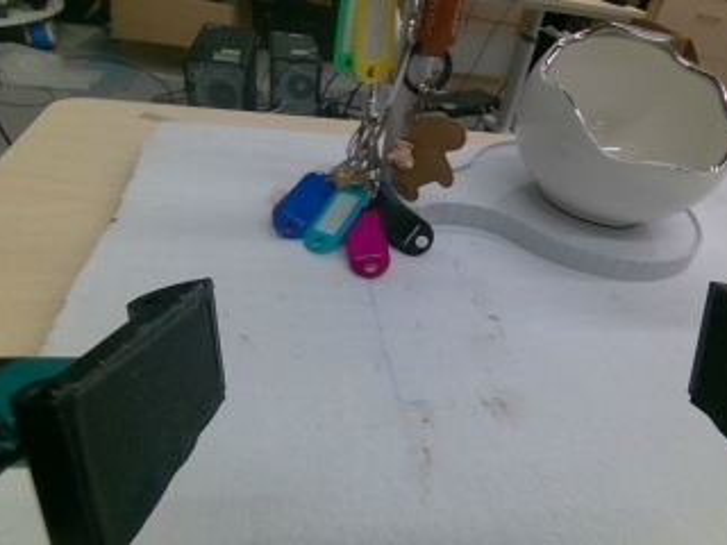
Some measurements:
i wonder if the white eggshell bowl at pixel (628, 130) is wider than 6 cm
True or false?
True
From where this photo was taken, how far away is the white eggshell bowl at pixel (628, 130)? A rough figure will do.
About 36 cm
